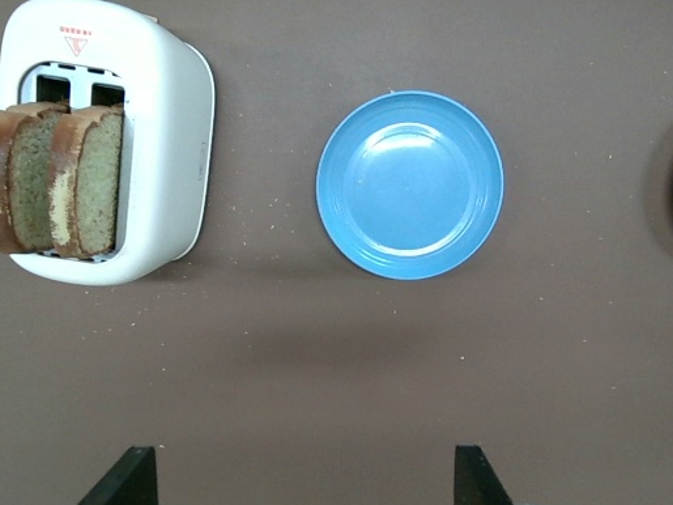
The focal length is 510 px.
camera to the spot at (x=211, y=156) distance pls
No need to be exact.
0.55 meters
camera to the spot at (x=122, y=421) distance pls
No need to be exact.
0.61 meters
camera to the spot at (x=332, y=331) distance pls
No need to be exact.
0.59 meters
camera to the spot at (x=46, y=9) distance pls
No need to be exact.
0.37 meters
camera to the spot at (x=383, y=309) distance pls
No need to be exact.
0.59 meters
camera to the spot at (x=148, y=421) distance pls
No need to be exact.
0.61 meters
